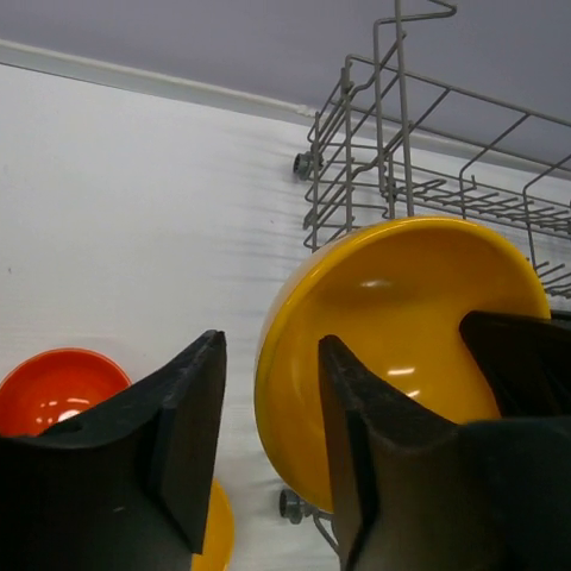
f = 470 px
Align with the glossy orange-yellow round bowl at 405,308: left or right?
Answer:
I'd say right.
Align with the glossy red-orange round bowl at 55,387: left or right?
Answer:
I'd say left.
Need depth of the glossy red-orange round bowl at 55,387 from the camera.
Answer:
Somewhere near 39.3 centimetres.
